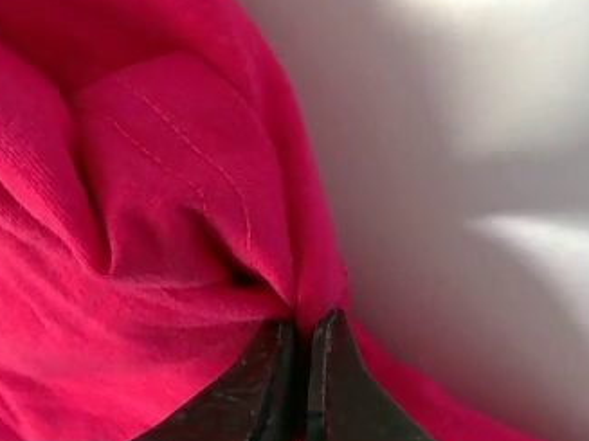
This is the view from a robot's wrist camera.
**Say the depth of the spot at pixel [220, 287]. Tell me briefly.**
Around 13.7 cm.

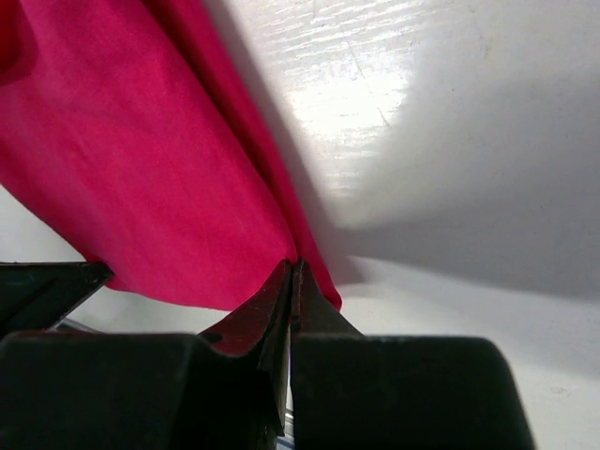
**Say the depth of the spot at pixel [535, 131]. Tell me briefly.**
Around 9.2 cm.

